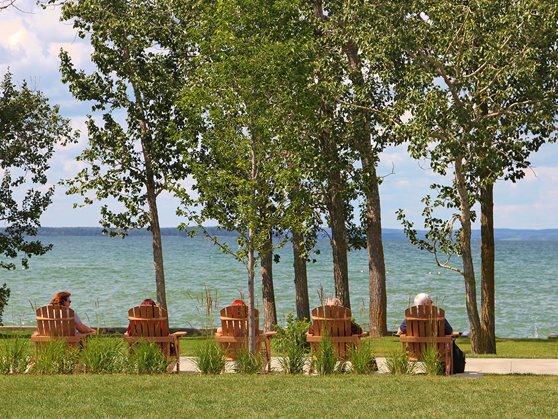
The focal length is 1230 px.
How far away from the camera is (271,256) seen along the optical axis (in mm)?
30547

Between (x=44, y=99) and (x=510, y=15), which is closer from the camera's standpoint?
(x=510, y=15)

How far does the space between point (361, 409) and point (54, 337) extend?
569cm

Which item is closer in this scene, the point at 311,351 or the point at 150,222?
the point at 311,351

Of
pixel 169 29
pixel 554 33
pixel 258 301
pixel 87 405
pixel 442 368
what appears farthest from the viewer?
pixel 258 301

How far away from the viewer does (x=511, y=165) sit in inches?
1001

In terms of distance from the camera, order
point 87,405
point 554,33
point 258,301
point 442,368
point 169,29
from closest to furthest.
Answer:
1. point 87,405
2. point 442,368
3. point 554,33
4. point 169,29
5. point 258,301

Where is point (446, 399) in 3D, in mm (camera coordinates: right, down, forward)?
(1727, 1953, 12698)

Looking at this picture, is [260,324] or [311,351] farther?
[260,324]

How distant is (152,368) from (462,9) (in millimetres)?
11413

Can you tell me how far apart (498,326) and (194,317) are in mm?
11174

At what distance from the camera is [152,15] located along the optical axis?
28903 millimetres

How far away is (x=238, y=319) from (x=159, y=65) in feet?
42.4

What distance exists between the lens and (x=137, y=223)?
29.0 meters

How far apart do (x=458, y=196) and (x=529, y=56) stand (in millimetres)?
4061

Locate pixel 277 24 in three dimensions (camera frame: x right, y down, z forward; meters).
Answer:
(-0.02, -2.59, 17.29)

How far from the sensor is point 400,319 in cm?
4562

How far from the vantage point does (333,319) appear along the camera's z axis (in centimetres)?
1626

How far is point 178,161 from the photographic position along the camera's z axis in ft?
95.4

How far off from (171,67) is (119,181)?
302 centimetres

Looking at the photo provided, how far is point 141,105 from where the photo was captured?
28.6 m

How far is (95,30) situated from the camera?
28.9m

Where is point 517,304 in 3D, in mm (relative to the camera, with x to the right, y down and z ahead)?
(11974, 4737, 61909)
